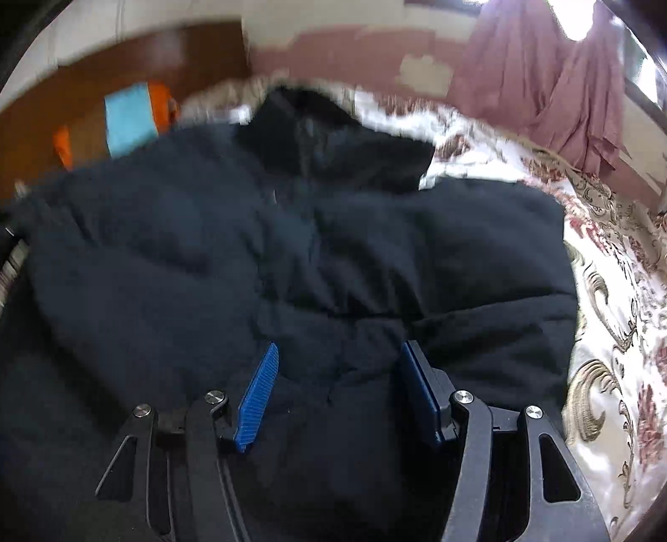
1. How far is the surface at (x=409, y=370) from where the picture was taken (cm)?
9.9cm.
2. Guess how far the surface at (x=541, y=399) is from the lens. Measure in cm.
6.7cm.
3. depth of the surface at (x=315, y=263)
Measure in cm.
17.2cm.
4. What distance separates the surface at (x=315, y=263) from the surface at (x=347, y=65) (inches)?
44.2in.
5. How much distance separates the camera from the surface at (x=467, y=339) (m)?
0.102m.
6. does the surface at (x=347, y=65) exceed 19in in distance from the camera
Yep.
